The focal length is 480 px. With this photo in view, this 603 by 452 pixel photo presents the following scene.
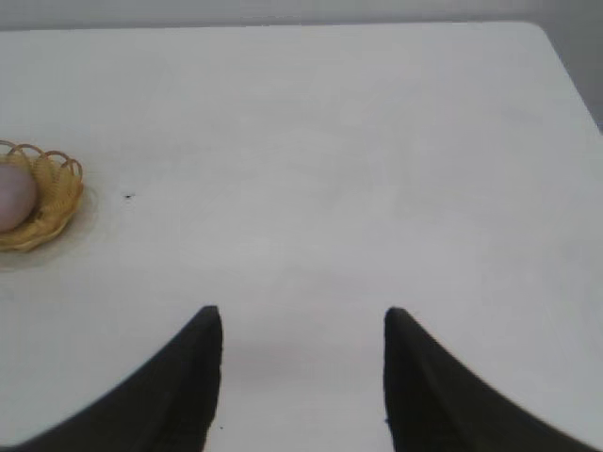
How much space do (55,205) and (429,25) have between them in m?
0.485

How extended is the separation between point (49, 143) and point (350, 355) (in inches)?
14.46

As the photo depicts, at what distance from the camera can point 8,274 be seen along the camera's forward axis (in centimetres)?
39.1

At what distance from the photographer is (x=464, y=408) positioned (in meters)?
0.078

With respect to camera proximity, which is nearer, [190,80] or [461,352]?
[461,352]

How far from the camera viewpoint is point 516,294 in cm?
37.2

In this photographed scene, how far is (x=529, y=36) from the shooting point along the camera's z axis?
0.599 meters

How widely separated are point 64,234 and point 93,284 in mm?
64

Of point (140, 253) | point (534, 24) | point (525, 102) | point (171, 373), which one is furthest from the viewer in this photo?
point (534, 24)

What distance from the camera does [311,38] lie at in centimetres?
61.0

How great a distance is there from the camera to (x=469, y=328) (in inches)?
13.96

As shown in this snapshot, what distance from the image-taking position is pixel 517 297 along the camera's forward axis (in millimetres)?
370

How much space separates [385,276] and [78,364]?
0.767ft

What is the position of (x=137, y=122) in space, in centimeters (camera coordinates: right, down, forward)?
(-17.6, -9.7, 51.0)

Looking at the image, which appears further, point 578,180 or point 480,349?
point 578,180

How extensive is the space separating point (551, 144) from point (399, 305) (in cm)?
24.4

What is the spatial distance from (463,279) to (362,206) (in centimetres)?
10.5

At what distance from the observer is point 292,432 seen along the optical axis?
31.1 cm

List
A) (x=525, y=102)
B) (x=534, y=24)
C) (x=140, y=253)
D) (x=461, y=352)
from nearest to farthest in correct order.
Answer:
(x=461, y=352) → (x=140, y=253) → (x=525, y=102) → (x=534, y=24)

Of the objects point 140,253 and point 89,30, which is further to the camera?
point 89,30

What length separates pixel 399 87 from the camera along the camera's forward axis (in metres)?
0.541

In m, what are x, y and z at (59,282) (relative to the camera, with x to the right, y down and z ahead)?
(-0.193, 0.053, 0.386)

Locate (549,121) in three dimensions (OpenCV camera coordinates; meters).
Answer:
(0.250, -0.097, 0.498)
